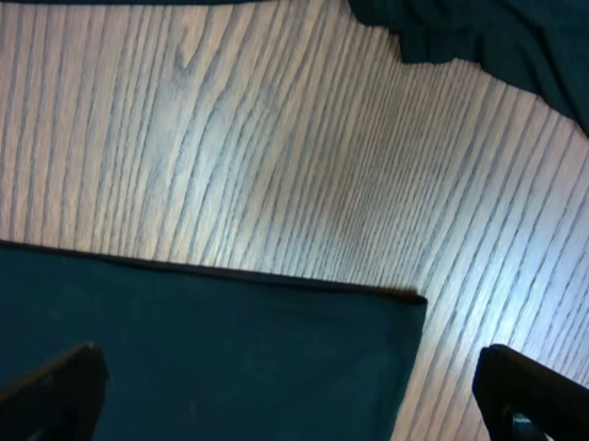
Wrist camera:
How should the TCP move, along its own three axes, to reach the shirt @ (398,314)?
Right by 6.4 centimetres / down by 8.1 centimetres / forward by 12.3 centimetres
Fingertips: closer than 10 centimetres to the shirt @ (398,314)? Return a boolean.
False
